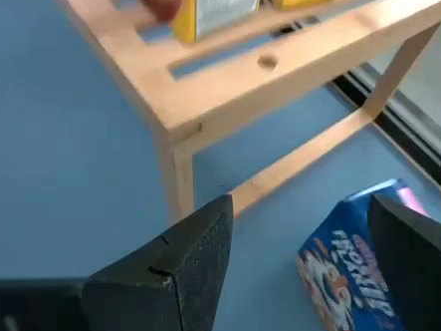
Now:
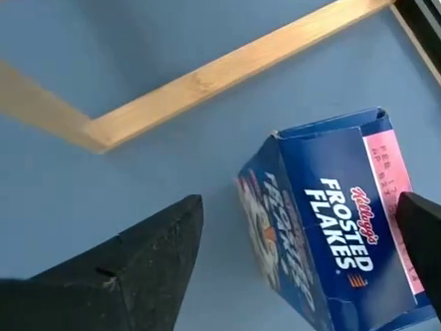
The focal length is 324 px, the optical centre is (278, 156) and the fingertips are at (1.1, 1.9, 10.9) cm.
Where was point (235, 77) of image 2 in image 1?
[282, 179]
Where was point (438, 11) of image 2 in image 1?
[406, 123]
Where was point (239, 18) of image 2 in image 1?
[271, 141]
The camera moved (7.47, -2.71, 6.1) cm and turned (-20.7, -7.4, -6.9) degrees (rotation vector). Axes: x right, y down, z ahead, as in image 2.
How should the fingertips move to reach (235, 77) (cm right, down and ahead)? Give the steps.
Same point in image 1: (282, 179)
Lens distortion: small
With the camera's turn undone = (282, 179) rotated by (20.7, 7.4, 6.9) degrees = (330, 62)
Shift in x = 330 - 235 = 95 px
Pixels from centre = 330 - 278 = 52 px
Depth = (focal length * move right - pixels from centre * move ahead) / shift = (324 * 7.47 - 52 * 6.1) / 95 = (2420.28 - 317.2) / 95 = 2103.08 / 95 = 22.1 cm
Right of the camera = (x - centre x) * depth / focal length = (235 - 278) * 22.1 / 324 = -2.9 cm
Down from the camera = (y - centre y) * depth / focal length = (77 - 156) * 22.1 / 324 = -5.4 cm
From the fingertips = (right, down, depth) - fingertips = (-2.9, -5.4, 22.1) - (1.1, 1.9, 10.9) = (-4.0, -7.3, 11.2) cm
Would closing now pinch that exact spot? no
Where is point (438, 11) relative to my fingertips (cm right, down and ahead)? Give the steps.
Same point in image 1: (406, 123)
Lens distortion: small
With the camera's turn undone = (406, 123) rotated by (20.7, 7.4, 6.9) degrees = (486, 10)
Shift in x = 486 - 438 = 48 px
Pixels from centre = 486 - 278 = 208 px
Depth = (focal length * move right - pixels from centre * move ahead) / shift = (324 * 7.47 - 208 * 6.1) / 48 = (2420.28 - 1268.8) / 48 = 1151.48 / 48 = 24.0 cm
Right of the camera ≈ 12.0 cm
Down from the camera ≈ -10.8 cm
From the fingertips = (right, down, depth) - fingertips = (12.0, -10.8, 24.0) - (1.1, 1.9, 10.9) = (10.9, -12.7, 13.1) cm
Would closing now pinch that exact spot? no
